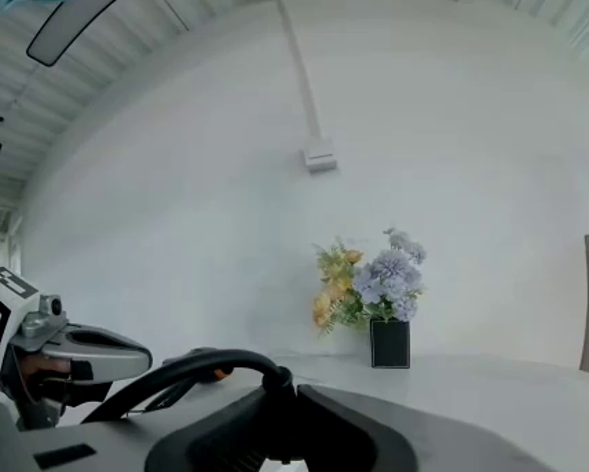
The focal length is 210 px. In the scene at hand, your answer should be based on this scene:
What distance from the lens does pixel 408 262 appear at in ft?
1.158

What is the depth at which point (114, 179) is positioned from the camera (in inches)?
34.52

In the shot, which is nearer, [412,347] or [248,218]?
[412,347]

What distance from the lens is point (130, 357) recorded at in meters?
0.141

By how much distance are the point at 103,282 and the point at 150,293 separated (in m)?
0.375

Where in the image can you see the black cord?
[196,362]

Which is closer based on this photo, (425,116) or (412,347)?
(412,347)

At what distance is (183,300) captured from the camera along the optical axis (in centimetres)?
66.3

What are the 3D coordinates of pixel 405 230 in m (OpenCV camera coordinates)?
(0.313, -0.024, 0.562)

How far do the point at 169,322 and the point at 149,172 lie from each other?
0.659 m

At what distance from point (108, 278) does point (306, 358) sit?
3.248 ft

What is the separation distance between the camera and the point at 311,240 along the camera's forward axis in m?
0.612

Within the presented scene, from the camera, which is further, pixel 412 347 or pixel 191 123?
pixel 191 123

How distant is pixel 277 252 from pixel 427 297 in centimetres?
45.5

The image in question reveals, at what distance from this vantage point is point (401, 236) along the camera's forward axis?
39.1 centimetres

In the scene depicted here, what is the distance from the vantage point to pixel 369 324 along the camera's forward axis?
429 millimetres

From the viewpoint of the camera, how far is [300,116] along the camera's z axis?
0.701m

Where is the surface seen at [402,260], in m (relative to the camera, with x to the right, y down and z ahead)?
(0.193, 0.038, 0.349)
